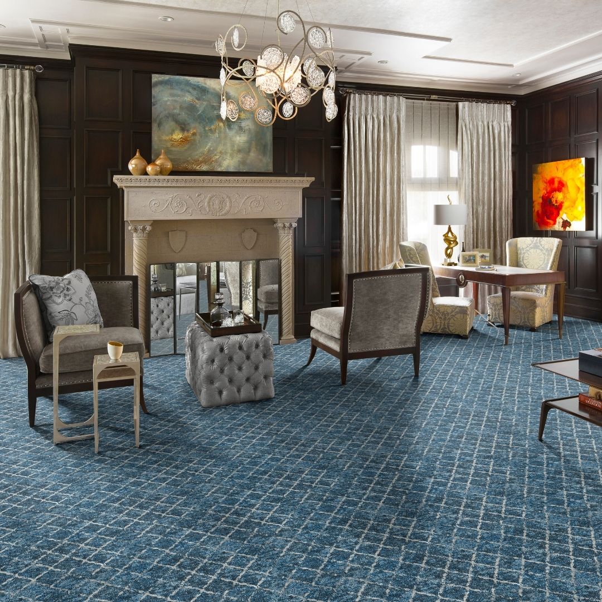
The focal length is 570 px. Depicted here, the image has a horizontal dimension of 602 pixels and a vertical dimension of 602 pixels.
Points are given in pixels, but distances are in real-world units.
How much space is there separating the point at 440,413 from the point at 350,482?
4.41 feet

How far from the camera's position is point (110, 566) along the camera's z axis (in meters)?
2.31

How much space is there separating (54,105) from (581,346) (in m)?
6.14

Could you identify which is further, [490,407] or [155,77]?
[155,77]

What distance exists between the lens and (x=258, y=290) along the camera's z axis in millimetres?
6445

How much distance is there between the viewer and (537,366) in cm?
358

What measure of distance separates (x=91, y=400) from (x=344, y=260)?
151 inches

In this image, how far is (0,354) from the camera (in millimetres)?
5945

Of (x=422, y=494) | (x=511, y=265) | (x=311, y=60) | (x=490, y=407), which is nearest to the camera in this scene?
(x=422, y=494)

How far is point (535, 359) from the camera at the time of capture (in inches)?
222

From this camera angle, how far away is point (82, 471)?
3193mm

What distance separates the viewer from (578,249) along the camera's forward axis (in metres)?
7.69

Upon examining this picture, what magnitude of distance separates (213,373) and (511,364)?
2.94 meters

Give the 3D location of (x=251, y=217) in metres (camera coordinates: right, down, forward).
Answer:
(-0.53, -0.91, 6.21)

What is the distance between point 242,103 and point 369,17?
91.7 inches

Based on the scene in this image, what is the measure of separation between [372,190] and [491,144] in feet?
6.76

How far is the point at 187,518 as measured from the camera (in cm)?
268

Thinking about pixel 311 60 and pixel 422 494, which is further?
pixel 311 60

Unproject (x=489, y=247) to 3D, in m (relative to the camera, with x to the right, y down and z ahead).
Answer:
(2.71, -0.77, 8.28)

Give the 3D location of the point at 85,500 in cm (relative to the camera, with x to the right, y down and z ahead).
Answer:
(-108, 99, 286)

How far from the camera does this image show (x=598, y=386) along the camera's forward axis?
10.5 ft

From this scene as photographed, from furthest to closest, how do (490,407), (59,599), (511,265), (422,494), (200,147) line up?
(511,265) > (200,147) > (490,407) > (422,494) > (59,599)
